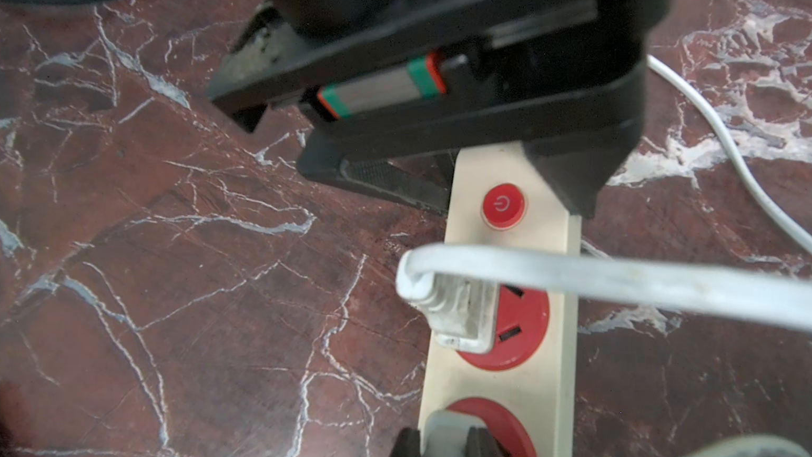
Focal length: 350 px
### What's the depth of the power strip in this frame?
roughly 110 mm

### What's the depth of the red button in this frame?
roughly 128 mm

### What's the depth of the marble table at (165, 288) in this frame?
roughly 165 mm

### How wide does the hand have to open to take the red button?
roughly 16 mm

